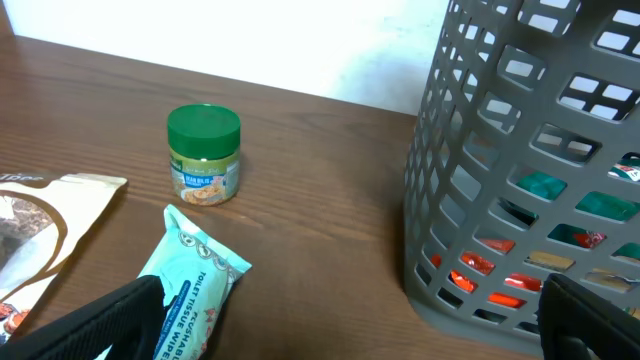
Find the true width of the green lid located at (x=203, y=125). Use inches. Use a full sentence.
Width-wise, the green lid located at (x=203, y=125) comes in at 2.4 inches.
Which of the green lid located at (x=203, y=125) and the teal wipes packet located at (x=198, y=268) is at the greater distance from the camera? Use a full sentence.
In terms of distance to the camera, between the green lid located at (x=203, y=125) and the teal wipes packet located at (x=198, y=268) the larger belongs to the green lid.
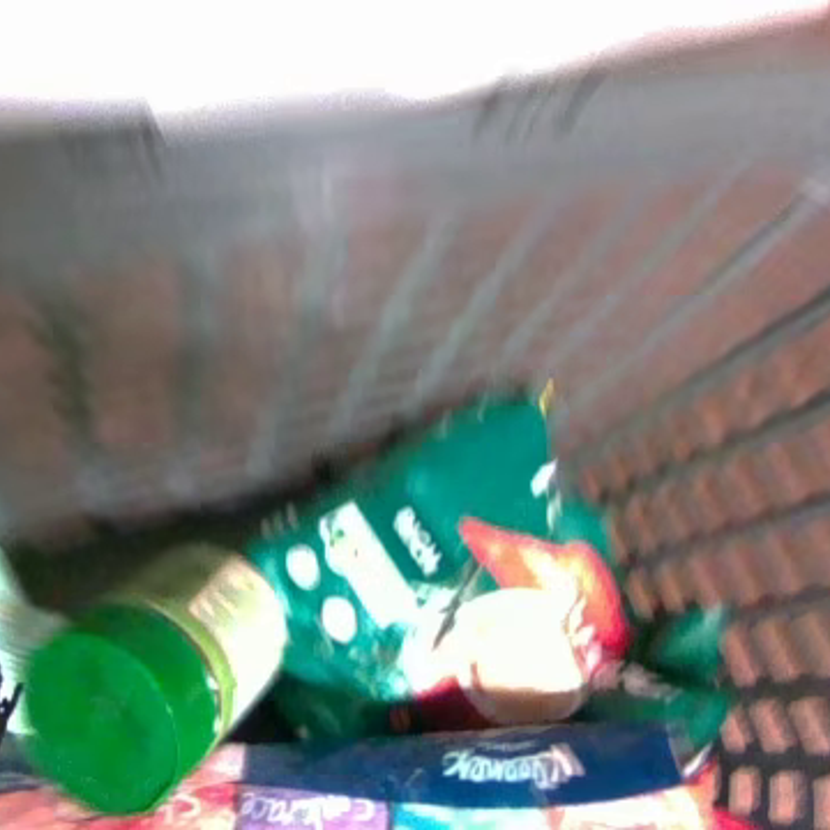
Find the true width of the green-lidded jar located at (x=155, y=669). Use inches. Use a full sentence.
Width-wise, the green-lidded jar located at (x=155, y=669) comes in at 2.5 inches.
